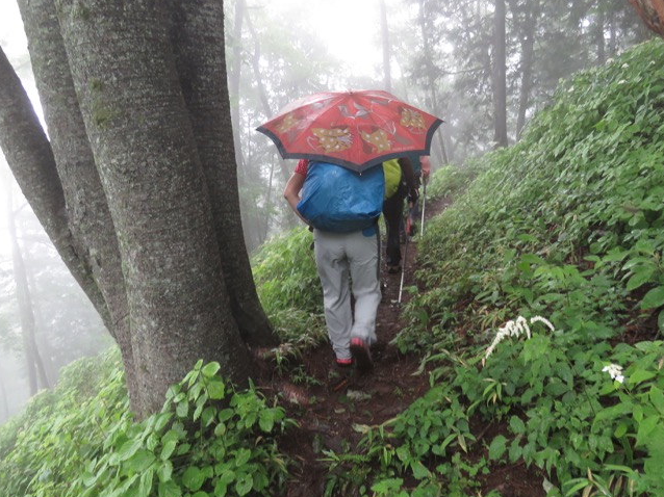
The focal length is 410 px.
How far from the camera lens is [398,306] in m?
4.33

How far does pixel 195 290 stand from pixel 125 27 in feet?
4.50

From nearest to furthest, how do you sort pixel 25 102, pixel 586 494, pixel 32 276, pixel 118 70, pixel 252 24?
pixel 586 494 → pixel 118 70 → pixel 25 102 → pixel 252 24 → pixel 32 276

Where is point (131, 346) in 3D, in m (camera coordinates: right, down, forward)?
(-1.20, 0.59, 2.64)

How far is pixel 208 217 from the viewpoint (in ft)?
7.98

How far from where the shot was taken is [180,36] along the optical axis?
258 centimetres

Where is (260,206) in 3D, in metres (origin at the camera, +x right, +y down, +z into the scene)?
(-2.99, -1.83, 17.83)

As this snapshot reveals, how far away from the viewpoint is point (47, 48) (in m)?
2.42

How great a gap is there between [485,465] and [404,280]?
3.22 meters

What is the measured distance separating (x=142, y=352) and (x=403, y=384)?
5.48 feet

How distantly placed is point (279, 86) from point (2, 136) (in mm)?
22244

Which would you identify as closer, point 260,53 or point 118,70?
point 118,70

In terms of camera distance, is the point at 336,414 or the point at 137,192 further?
the point at 336,414

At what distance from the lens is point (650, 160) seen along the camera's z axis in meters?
2.91

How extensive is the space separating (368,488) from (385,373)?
1.03 metres

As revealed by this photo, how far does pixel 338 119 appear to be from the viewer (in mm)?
3043

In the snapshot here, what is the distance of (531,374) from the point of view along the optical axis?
2086 millimetres

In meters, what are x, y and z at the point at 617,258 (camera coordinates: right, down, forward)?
(1.47, 0.05, 2.03)

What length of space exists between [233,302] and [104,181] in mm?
1145

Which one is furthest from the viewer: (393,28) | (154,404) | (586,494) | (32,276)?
(32,276)

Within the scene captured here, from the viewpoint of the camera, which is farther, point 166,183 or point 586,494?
point 166,183

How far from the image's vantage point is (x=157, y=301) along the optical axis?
2301 millimetres

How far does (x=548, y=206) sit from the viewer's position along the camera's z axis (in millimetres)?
3906
